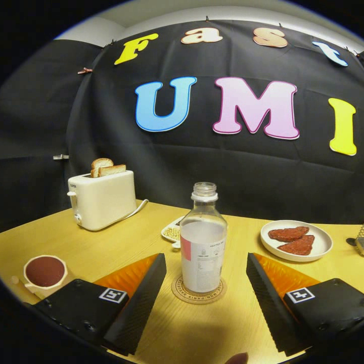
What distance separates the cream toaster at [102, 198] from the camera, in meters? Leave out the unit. 0.442
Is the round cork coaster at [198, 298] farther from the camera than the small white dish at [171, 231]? No.
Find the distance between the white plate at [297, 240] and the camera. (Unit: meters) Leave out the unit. 0.297
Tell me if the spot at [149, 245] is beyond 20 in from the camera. No.
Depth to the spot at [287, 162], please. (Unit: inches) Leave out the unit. 20.7
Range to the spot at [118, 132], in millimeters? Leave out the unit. 819
